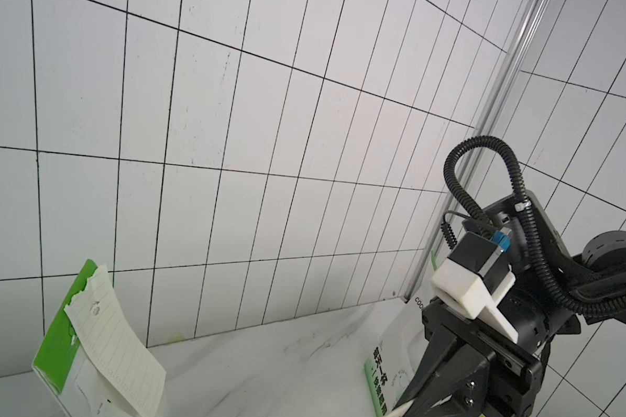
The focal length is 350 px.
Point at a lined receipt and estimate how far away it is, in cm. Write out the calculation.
Position in the image: (116, 350)
Edges: (84, 289), (155, 414)
Span in the image = √((155 − 84)² + (414 − 289)²) = 144 px
Actual span ≈ 13.0 cm
Depth = focal length × actual span ÷ span in the image = 350 × 13.0 ÷ 144 = 31.6 cm
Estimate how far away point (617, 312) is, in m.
0.274
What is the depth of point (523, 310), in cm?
30.3
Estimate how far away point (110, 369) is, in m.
0.305
